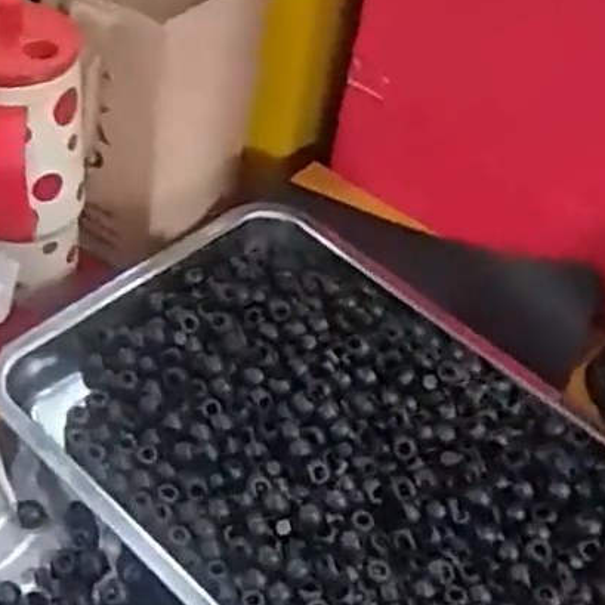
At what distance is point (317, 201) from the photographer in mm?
736

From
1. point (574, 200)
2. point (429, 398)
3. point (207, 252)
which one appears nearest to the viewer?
point (429, 398)

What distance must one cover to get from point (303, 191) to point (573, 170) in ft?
0.63

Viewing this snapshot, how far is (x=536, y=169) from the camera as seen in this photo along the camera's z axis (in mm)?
697

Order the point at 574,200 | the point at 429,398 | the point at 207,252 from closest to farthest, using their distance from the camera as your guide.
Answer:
the point at 429,398 → the point at 207,252 → the point at 574,200

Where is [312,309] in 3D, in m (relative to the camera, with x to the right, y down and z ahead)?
(0.005, 0.005, 0.585)

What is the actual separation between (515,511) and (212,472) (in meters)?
0.17

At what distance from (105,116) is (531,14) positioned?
28.9cm

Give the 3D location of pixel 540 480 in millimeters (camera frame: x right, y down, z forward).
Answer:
(131, 99, 547)

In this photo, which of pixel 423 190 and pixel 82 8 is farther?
pixel 423 190

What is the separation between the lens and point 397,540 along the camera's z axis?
0.52 m

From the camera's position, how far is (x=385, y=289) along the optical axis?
0.63 meters

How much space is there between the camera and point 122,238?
74.2 cm

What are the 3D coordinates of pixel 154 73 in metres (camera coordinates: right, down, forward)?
(-0.099, -0.152, 0.635)

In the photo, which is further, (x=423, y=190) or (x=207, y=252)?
(x=423, y=190)

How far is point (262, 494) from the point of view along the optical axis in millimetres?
521

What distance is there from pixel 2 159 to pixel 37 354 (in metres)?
0.12

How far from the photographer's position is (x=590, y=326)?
25.93 inches

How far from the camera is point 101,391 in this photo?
0.55 m

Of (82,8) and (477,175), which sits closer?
(82,8)

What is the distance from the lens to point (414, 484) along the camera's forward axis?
1.760 ft

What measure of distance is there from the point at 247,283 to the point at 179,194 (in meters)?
0.15

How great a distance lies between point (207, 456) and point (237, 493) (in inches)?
1.04
